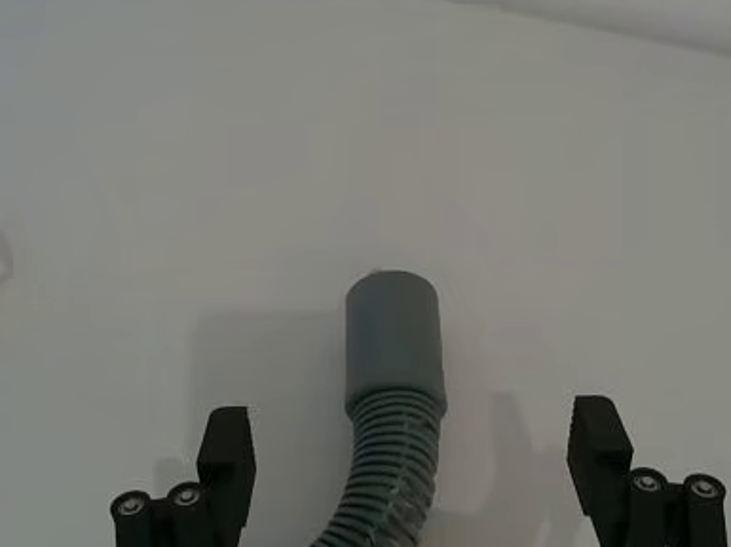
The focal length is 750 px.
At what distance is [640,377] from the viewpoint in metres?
0.234

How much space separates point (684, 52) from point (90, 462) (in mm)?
296

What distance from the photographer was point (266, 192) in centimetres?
28.4

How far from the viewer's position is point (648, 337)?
0.800 ft

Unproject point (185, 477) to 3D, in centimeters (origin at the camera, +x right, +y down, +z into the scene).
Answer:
(-5.3, 6.0, 21.6)

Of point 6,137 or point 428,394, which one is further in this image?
point 6,137

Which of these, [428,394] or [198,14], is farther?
[198,14]

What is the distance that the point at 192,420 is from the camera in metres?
0.228

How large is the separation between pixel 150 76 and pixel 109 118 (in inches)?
1.08

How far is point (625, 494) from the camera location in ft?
0.482

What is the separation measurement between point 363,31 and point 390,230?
4.41 inches

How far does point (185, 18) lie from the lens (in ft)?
1.120

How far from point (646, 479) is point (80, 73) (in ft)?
0.902

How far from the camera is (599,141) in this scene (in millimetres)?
301

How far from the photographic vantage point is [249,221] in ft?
0.908

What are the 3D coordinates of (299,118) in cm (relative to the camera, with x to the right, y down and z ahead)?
(-2.6, -6.1, 30.6)

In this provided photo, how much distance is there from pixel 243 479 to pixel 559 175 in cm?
18.5

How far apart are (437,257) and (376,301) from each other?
0.065 metres

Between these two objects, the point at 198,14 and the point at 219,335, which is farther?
the point at 198,14

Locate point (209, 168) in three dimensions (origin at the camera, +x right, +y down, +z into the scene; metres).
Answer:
(-0.059, -0.040, 0.291)

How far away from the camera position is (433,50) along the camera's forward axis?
33.2 cm
